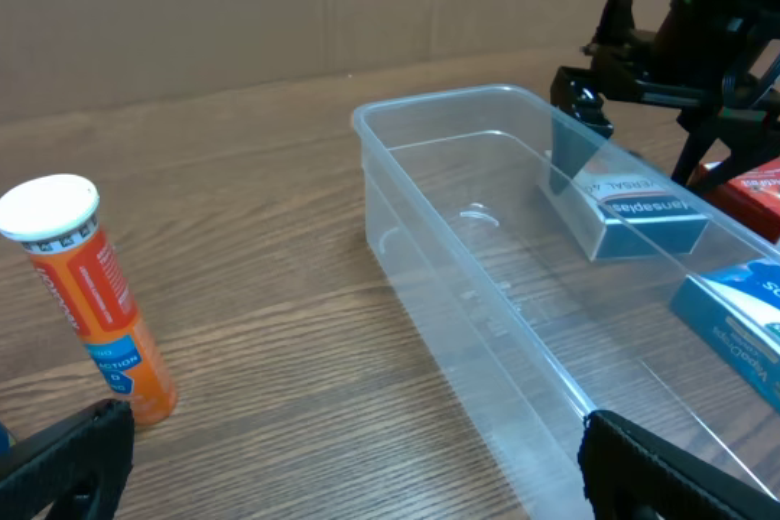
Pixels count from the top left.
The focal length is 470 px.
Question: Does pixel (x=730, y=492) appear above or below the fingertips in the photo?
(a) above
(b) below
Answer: b

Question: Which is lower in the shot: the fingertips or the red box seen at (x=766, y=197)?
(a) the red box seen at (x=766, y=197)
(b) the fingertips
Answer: b

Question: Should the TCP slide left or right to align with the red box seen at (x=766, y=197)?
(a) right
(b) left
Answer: a

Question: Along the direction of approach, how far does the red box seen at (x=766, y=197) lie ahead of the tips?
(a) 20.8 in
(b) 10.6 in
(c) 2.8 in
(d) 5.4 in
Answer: b

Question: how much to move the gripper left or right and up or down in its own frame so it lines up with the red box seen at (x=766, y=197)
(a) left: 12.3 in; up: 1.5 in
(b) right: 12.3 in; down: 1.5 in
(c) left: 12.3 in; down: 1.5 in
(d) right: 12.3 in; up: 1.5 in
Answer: b

